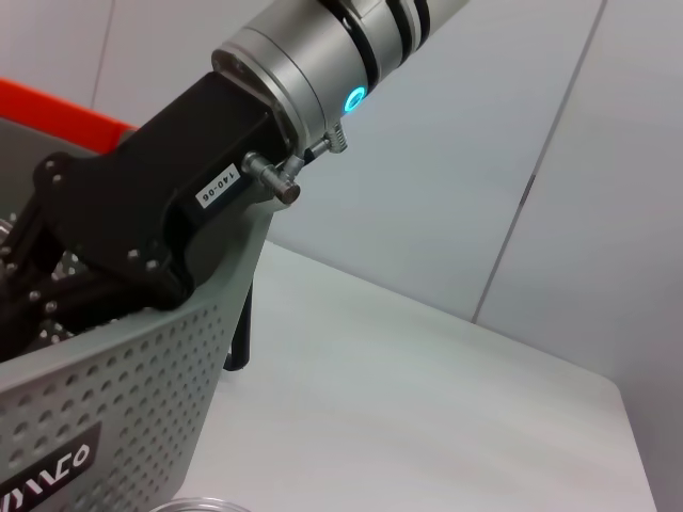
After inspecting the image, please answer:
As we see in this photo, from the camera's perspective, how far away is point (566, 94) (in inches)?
31.19

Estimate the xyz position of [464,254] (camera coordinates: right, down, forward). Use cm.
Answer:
(17.5, -0.7, 86.7)

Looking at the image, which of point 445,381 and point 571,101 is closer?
point 445,381

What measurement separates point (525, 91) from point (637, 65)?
4.97 inches

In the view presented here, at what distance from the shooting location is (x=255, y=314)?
677mm

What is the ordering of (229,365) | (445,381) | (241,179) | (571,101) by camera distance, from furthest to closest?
(571,101) → (445,381) → (229,365) → (241,179)

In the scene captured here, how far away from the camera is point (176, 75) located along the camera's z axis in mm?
893

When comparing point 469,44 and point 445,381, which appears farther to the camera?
point 469,44

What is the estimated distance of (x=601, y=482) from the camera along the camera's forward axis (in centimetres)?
58.2

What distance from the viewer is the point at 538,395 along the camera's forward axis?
719 millimetres

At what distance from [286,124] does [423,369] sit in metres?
0.447

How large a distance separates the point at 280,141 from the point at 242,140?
2.2 centimetres

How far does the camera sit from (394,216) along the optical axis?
88.2cm

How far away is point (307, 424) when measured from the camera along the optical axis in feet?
1.673

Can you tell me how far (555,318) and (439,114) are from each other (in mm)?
306

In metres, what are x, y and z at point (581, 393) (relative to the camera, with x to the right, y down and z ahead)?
(0.289, 0.156, 0.768)

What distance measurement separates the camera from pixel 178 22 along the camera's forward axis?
873 millimetres

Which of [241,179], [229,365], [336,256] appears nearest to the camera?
[241,179]

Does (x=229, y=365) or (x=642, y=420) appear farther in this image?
(x=642, y=420)

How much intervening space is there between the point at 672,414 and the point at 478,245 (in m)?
0.326

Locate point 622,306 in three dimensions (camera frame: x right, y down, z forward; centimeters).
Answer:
(36.5, 5.9, 82.8)

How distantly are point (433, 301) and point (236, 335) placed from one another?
16.93 inches

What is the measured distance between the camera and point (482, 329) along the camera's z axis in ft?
2.863
